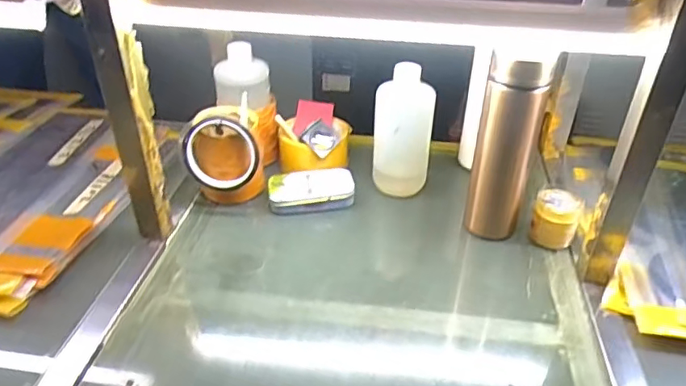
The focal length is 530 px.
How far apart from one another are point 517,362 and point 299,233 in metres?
0.300

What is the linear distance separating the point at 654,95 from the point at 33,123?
33.88 inches

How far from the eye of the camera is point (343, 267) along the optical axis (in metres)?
0.612

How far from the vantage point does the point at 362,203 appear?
2.325 ft

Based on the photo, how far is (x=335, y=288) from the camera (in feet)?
1.916

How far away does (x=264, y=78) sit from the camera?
73.5cm

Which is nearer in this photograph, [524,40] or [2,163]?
[524,40]

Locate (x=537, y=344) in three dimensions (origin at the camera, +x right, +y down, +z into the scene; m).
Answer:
(0.190, 0.148, 0.522)

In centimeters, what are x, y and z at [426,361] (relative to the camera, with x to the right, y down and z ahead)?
(7.8, 15.7, 49.6)

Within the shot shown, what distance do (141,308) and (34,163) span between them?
34.3 cm

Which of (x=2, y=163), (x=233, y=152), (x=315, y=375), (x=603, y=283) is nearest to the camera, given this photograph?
(x=315, y=375)

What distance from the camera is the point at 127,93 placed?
20.62 inches

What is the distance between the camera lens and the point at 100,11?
1.546ft

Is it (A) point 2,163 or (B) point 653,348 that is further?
(A) point 2,163

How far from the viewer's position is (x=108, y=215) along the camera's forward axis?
0.671 metres

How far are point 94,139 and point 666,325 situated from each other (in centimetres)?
80.1

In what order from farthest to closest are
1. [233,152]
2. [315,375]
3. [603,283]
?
[233,152]
[603,283]
[315,375]

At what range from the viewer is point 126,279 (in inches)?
22.86

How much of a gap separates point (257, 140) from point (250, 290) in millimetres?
192

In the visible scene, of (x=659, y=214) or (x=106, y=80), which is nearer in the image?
(x=106, y=80)

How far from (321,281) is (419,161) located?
8.14 inches

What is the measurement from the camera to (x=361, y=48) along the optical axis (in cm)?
183.4

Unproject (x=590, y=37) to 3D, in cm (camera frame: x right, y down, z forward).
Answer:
(23.4, -14.7, 50.5)
